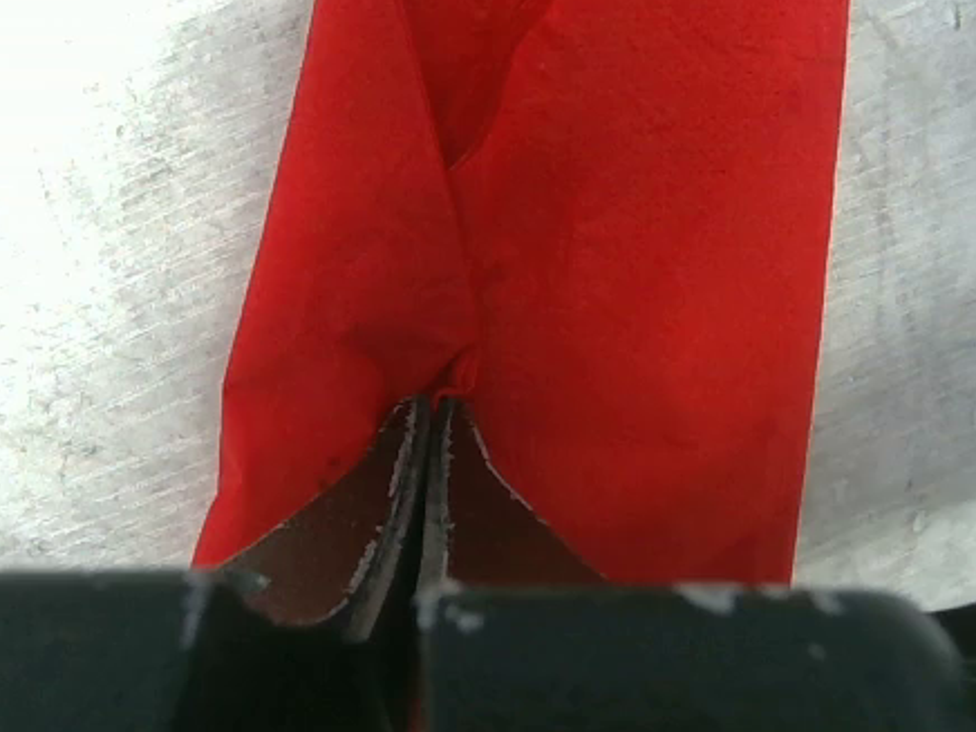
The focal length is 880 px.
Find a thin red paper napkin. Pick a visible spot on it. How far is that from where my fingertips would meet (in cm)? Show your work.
Where the fingertips would meet: pixel (440, 416), depth ≈ 14.9 cm
Thin red paper napkin: pixel (551, 204), depth ≈ 14.2 cm
Forward = object depth - fingertip depth = 14.2 - 14.9 = -0.7 cm
Right of the fingertips ≈ 1.8 cm
Down from the fingertips ≈ -3.5 cm
Straight-line distance = sqrt(forward^2 + right^2 + down^2) = sqrt((-0.7)^2 + 1.8^2 + (-3.5)^2) = 4.0 cm
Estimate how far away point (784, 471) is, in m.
0.162
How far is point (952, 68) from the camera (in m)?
0.158
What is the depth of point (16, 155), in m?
0.129
